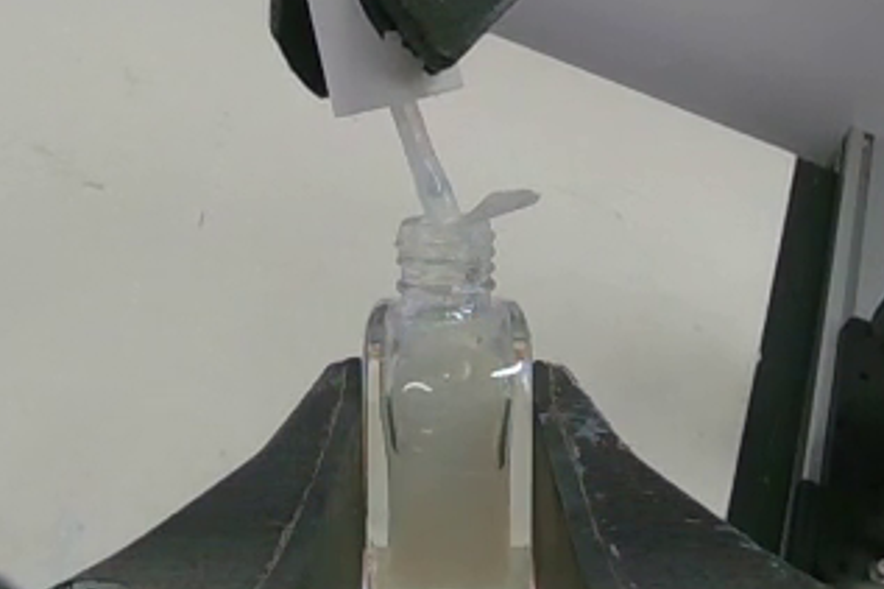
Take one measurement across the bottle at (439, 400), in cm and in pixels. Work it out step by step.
Real span ~ 1.9 cm
Edge pixels: (368, 400), (530, 402)
Apparent span = sqrt((530 - 368)**2 + (402 - 400)**2) = 162 px
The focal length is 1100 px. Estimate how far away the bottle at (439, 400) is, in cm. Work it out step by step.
Depth = focal length * real span / apparent span = 1100 * 1.9 / 162 = 12.9 cm
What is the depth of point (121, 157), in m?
0.677
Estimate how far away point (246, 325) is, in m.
0.614
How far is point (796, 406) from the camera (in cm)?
66.4
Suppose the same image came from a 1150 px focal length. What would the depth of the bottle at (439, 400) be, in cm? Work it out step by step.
Depth = focal length * real span / apparent span = 1150 * 1.9 / 162 = 13.5 cm
